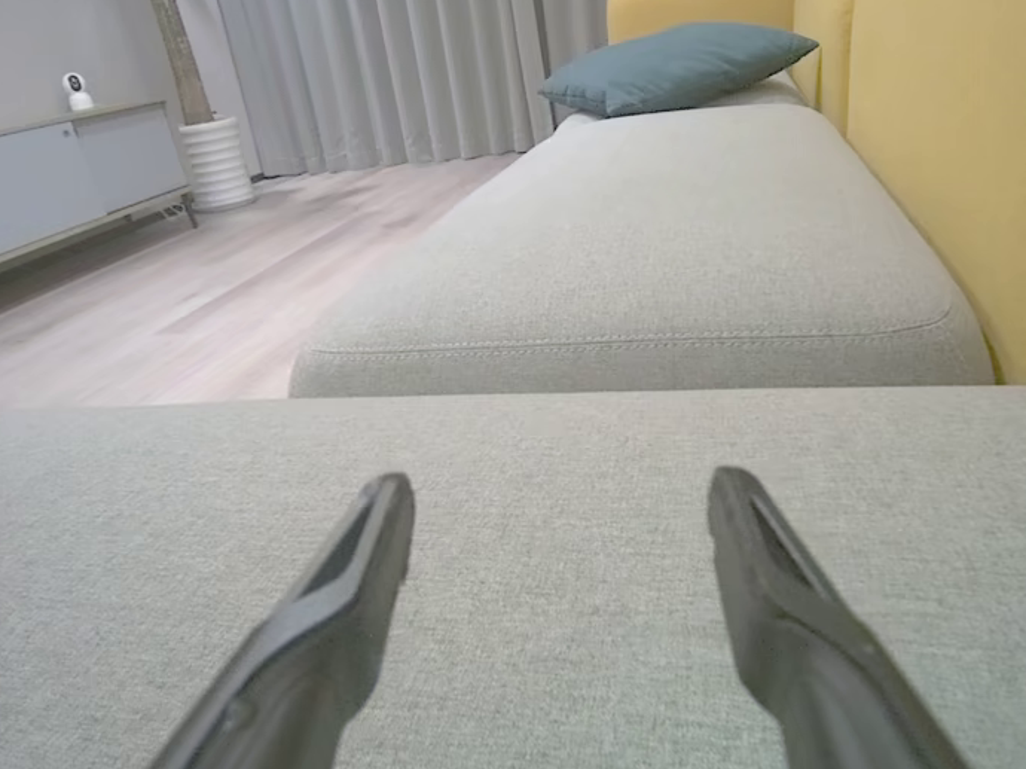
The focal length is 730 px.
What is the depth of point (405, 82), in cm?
359.0
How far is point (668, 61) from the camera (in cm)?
149.6
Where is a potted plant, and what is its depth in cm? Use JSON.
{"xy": [214, 158], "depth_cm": 313.9}
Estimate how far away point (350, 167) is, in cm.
386.0
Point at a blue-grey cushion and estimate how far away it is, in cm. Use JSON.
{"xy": [663, 73], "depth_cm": 146.6}
